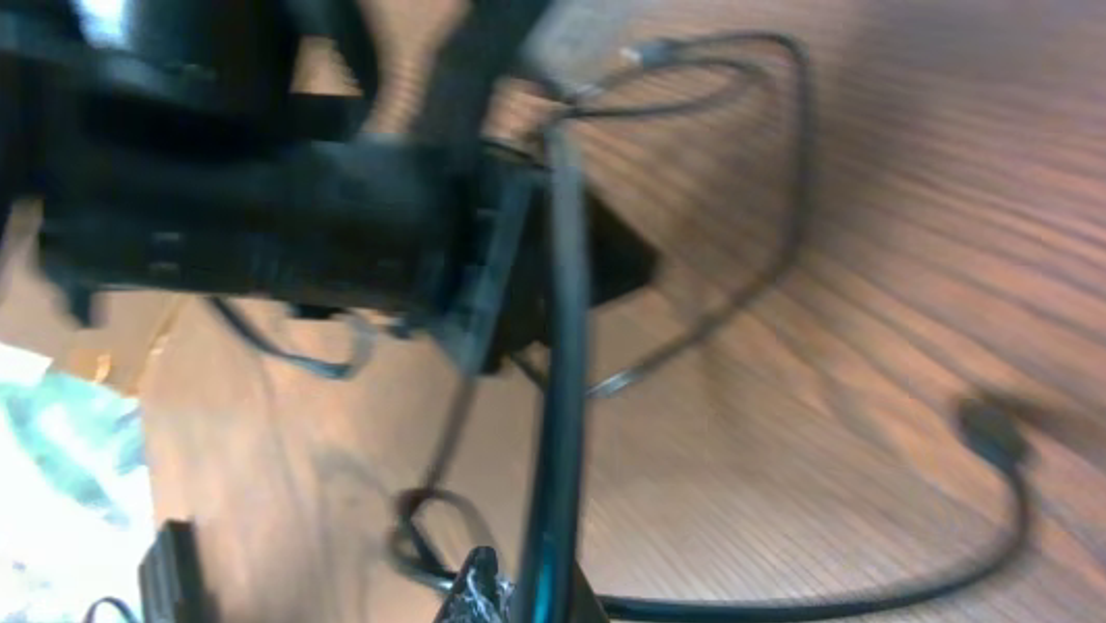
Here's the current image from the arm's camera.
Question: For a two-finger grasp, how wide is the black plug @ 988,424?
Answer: 1.6 centimetres

